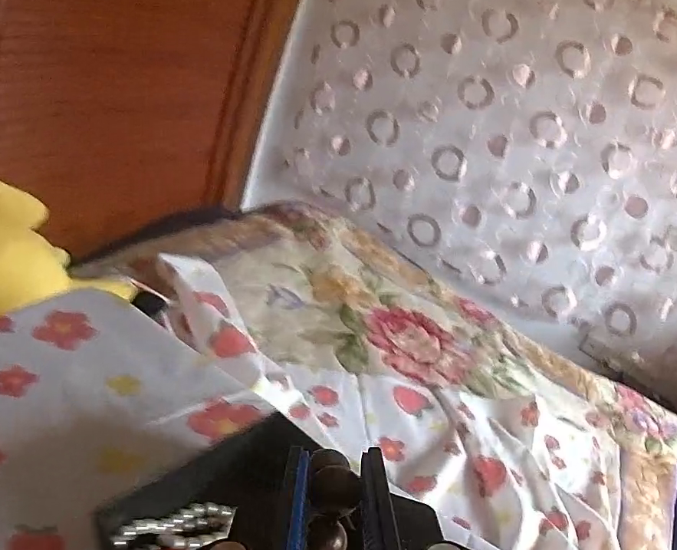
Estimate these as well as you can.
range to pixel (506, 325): 125.8 centimetres
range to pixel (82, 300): 39.2 centimetres
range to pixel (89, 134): 83.2 centimetres
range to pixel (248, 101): 123.1 centimetres
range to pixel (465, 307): 128.1 centimetres
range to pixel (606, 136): 158.8 centimetres
